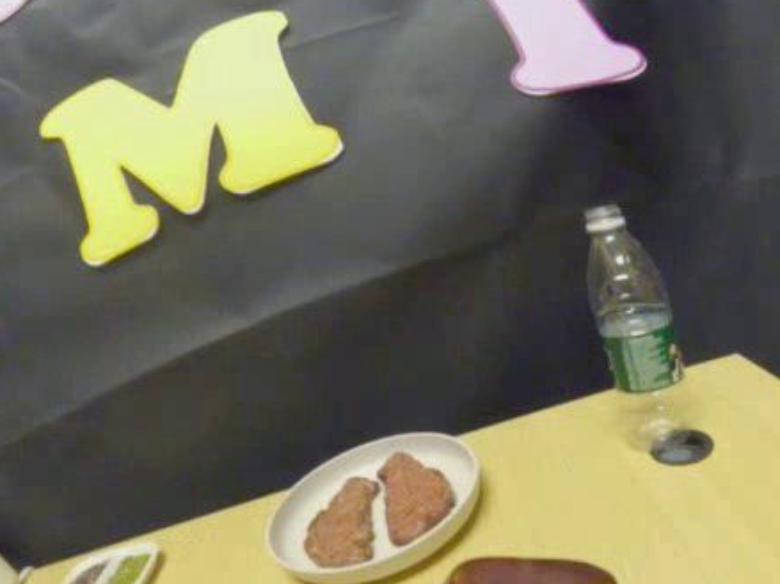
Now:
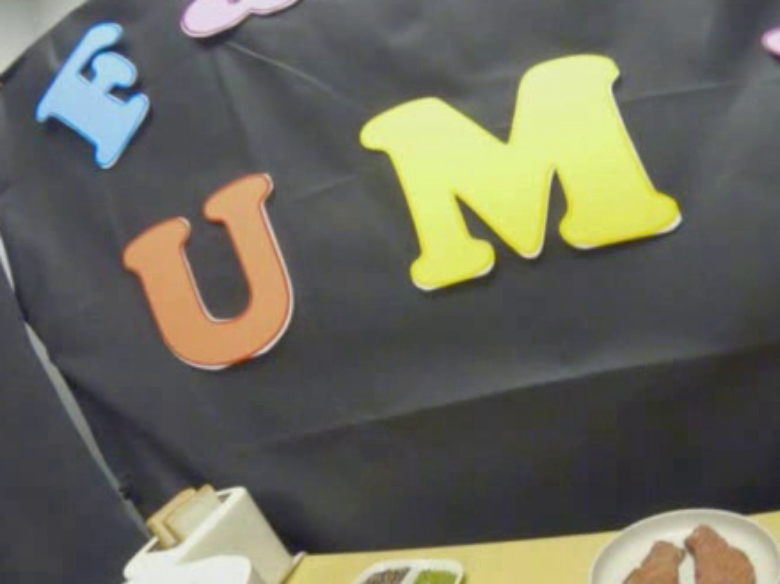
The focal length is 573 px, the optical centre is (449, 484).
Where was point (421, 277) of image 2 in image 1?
[91, 254]
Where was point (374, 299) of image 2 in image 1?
[53, 285]
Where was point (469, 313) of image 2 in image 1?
[145, 281]
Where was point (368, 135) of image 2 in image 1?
[46, 125]
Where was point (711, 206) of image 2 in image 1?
[373, 128]
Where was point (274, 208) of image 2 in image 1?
out of view
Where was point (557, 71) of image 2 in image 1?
[225, 32]
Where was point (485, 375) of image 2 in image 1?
[158, 341]
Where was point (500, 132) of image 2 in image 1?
[165, 98]
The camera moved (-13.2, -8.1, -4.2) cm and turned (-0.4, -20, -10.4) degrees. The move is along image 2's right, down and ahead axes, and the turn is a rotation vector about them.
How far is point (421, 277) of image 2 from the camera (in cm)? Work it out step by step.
Same point in image 1: (91, 254)
Lens distortion: too large to triangulate
Depth ≈ 70.5 cm
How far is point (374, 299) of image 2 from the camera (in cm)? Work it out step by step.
Same point in image 1: (53, 285)
Lens distortion: too large to triangulate
Depth ≈ 73.2 cm
